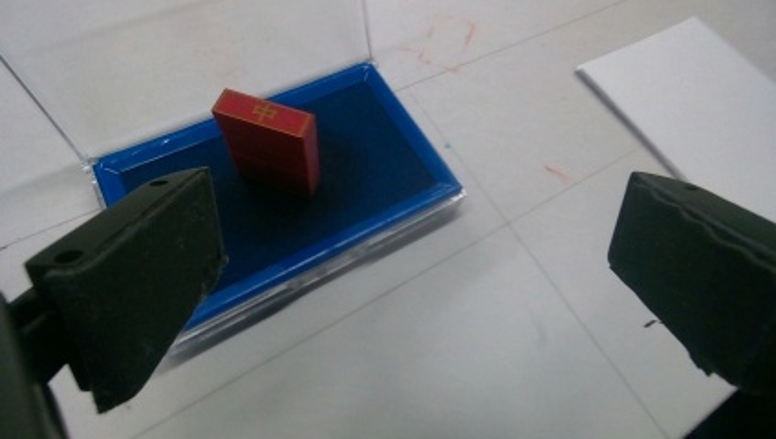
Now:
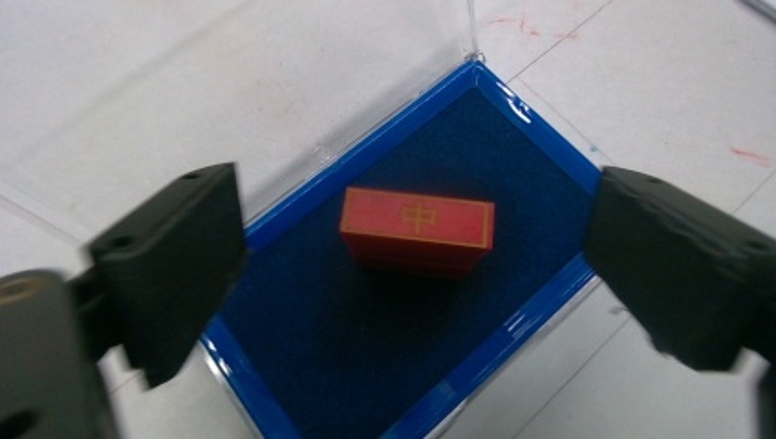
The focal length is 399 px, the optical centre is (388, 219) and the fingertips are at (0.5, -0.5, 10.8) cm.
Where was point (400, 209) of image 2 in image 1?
[253, 105]
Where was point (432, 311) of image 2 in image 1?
[284, 218]
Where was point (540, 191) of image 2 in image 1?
[389, 156]
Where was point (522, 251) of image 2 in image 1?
[362, 191]
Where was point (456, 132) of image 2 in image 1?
[342, 107]
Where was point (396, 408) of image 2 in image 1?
[238, 275]
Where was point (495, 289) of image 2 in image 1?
[334, 212]
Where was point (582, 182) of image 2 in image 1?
[423, 158]
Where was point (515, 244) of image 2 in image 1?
[359, 185]
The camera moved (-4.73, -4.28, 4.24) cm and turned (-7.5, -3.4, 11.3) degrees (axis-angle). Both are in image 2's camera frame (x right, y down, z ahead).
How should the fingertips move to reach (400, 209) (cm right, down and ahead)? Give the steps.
Same point in image 1: (253, 105)
Lens distortion: small
With the camera's turn undone = (253, 105) rotated by (7.5, 3.4, -11.3) degrees = (248, 77)
Disparity in x = 248 - 400 = -152 px
Pixels from centre = 248 - 388 = -140 px
Depth = (focal length * move right - pixels from centre * move ahead) / disparity = (399 * (-4.73) - (-140) * 4.24) / (-152) = (-1887.27 - (-593.6)) / (-152) = -1293.67 / (-152) = 8.5 cm
Right of the camera = (x - centre x) * depth / focal length = (400 - 388) * 8.5 / 399 = 0.3 cm
Down from the camera = (y - centre y) * depth / focal length = (209 - 219) * 8.5 / 399 = -0.2 cm
Offset = (right, down, depth) - fingertips = (0.3, -0.2, 8.5) - (0.5, -0.5, 10.8) = (-0.2, 0.3, -2.3) cm
Between the fingers? yes
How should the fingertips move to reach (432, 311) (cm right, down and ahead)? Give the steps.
Same point in image 1: (284, 218)
Lens distortion: small
With the camera's turn undone = (284, 218) rotated by (7.5, 3.4, -11.3) degrees = (305, 184)
Disparity in x = 305 - 432 = -127 px
Pixels from centre = 305 - 388 = -83 px
Depth = (focal length * move right - pixels from centre * move ahead) / disparity = (399 * (-4.73) - (-83) * 4.24) / (-127) = (-1887.27 - (-351.92)) / (-127) = -1535.35 / (-127) = 12.1 cm
Right of the camera = (x - centre x) * depth / focal length = (432 - 388) * 12.1 / 399 = 1.3 cm
Down from the camera = (y - centre y) * depth / focal length = (311 - 219) * 12.1 / 399 = 2.8 cm
Offset = (right, down, depth) - fingertips = (1.3, 2.8, 12.1) - (0.5, -0.5, 10.8) = (0.8, 3.3, 1.3) cm
Between the fingers? no
